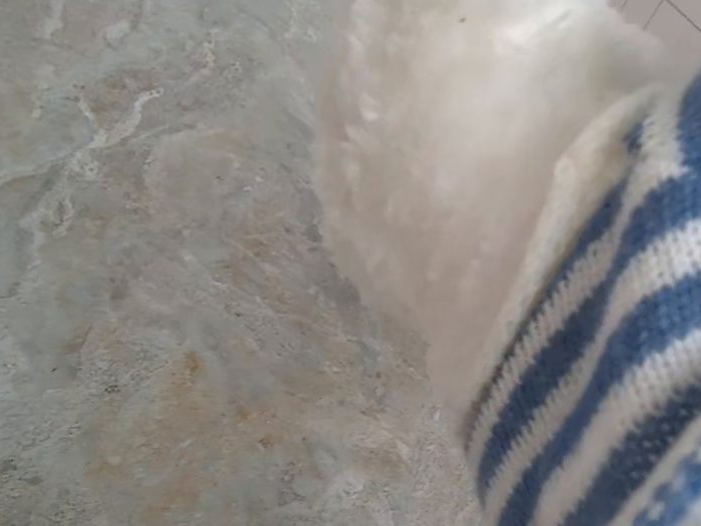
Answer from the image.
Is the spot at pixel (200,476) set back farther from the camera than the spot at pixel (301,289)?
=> Nope.
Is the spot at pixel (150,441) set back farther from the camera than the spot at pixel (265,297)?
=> Nope.
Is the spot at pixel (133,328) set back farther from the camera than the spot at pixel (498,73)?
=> Yep.
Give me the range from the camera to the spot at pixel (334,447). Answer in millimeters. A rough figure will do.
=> Estimated at 402 mm.
